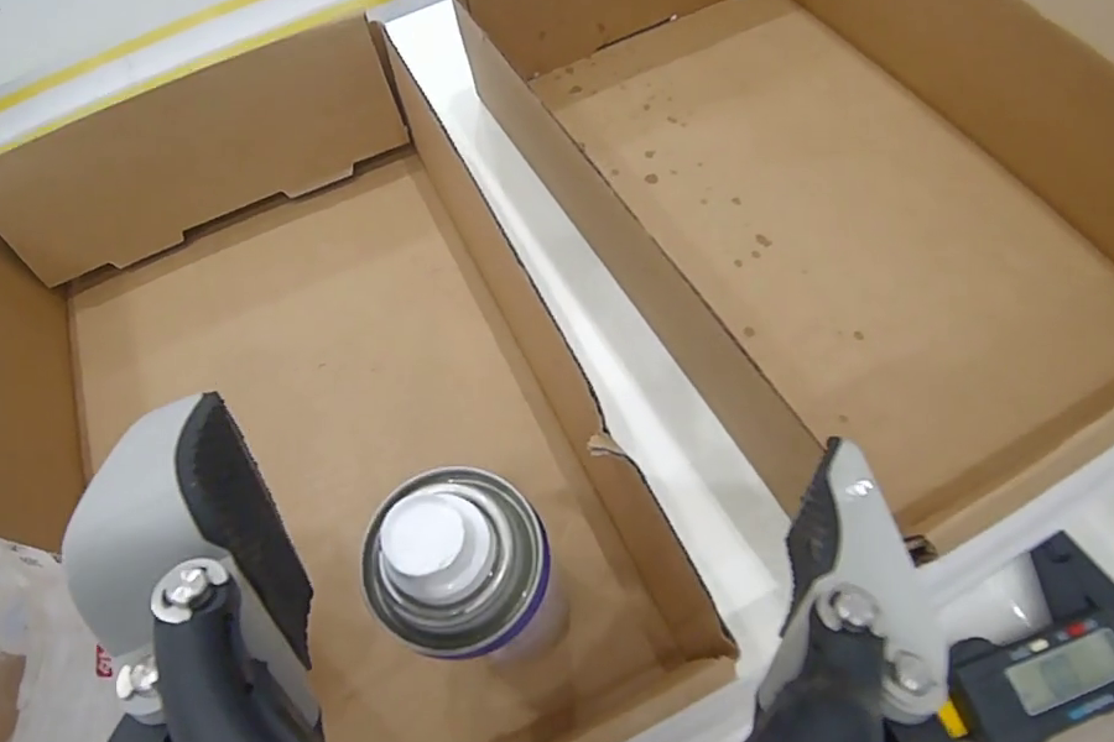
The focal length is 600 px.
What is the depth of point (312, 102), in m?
0.283
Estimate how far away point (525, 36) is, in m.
0.313
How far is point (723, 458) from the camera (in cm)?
24.0
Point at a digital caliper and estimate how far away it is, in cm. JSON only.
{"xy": [1051, 675], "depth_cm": 18.0}
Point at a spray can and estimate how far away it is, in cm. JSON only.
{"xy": [456, 564], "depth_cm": 11.5}
